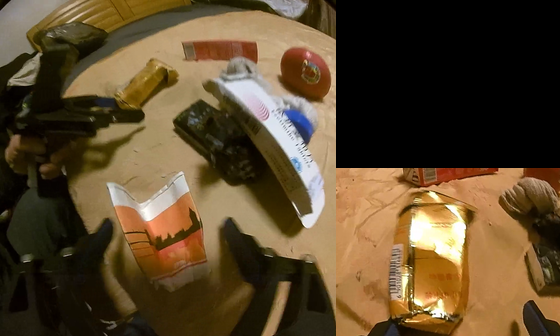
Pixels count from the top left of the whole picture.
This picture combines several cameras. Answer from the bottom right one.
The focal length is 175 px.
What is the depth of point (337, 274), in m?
0.104
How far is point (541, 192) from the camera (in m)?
0.168
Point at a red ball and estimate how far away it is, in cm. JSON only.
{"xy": [545, 169], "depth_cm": 21.9}
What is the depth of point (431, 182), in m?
0.179
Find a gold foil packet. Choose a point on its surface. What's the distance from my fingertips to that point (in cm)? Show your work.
Where the fingertips would meet: at (466, 306), depth ≈ 13.1 cm
Gold foil packet: at (431, 258), depth ≈ 10.6 cm
Forward = object depth - fingertip depth = 10.6 - 13.1 = -2.5 cm
Right of the fingertips ≈ -2.1 cm
Down from the fingertips ≈ -3.6 cm
Distance = √(forward² + right² + down²) = √((-2.5)² + (-2.1)² + (-3.6)²) = 4.9 cm
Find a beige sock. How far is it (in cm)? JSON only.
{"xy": [531, 198], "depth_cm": 17.5}
